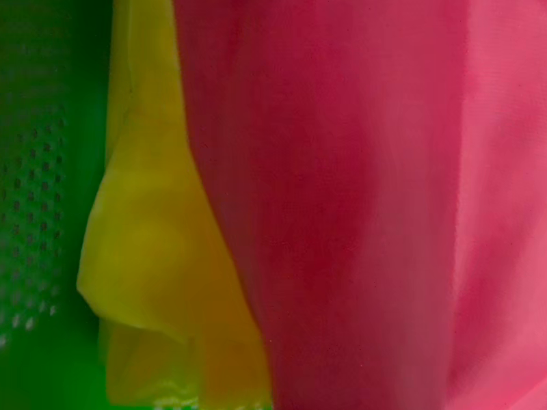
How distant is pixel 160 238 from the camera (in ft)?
0.703

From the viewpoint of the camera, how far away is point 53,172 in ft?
0.693

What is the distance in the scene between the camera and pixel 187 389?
21.8 cm

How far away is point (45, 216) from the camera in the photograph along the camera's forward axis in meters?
0.205

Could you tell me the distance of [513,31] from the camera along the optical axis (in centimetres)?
6.4

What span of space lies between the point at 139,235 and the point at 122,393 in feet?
0.203

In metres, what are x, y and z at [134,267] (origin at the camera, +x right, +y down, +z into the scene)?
(-0.055, 0.024, 0.215)

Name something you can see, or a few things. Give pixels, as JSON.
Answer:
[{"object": "yellow garment", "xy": [157, 259]}]

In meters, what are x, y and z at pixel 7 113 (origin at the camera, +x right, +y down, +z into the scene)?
(-0.081, -0.028, 0.167)

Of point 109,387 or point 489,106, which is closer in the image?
point 489,106

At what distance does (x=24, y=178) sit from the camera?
184 millimetres

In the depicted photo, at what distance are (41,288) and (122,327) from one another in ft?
0.125

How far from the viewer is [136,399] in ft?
0.704

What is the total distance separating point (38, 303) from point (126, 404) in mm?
53

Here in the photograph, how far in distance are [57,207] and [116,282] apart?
1.49 inches

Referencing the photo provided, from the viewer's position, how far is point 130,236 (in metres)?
0.215
